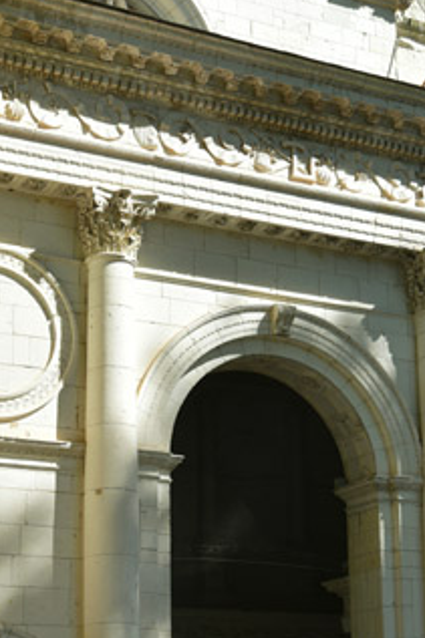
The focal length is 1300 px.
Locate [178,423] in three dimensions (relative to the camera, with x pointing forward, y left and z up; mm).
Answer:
(24470, 645, -1967)

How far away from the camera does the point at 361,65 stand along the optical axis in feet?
70.5

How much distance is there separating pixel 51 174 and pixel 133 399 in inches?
118

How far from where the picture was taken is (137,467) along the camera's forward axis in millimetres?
16121

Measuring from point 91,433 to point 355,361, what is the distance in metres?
4.30

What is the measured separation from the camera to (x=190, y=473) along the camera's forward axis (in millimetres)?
24125

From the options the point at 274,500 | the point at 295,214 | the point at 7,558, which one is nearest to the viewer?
the point at 7,558

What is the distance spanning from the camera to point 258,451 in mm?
24843

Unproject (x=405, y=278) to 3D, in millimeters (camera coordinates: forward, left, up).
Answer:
(19006, -2800, 576)

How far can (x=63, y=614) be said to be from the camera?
15404mm

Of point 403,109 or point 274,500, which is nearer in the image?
point 403,109

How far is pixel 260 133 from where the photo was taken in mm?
18203

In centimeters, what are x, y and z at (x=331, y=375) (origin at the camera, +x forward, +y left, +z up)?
(1825, -166, -79)

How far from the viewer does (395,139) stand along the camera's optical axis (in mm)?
18951

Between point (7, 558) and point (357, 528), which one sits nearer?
point (7, 558)

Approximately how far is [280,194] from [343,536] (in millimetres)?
9261

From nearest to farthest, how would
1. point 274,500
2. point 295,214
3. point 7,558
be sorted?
1. point 7,558
2. point 295,214
3. point 274,500

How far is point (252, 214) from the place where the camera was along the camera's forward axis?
17.7 m

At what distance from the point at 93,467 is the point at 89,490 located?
0.27 meters

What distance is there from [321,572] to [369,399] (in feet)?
24.1

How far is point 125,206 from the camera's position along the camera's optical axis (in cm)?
1665

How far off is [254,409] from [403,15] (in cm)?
762

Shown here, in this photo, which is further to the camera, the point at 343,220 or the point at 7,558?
the point at 343,220
